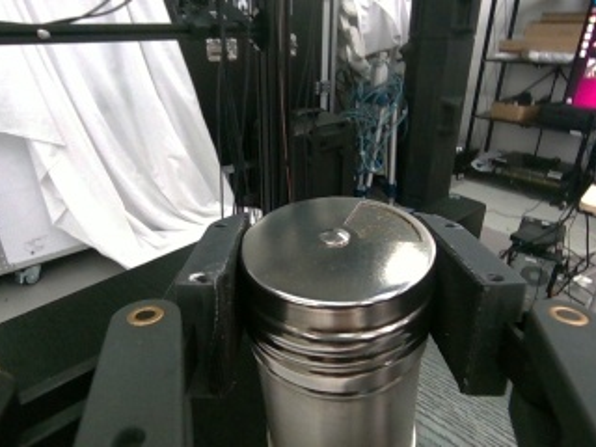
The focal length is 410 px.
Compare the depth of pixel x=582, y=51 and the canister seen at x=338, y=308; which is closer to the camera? The canister seen at x=338, y=308.
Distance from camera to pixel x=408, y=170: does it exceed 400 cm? No.
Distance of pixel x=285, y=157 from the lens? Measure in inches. 55.0 in.
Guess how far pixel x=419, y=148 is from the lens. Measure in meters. 2.278 m.
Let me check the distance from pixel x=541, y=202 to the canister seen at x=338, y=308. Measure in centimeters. 294.1 cm.
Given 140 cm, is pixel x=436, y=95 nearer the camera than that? No.
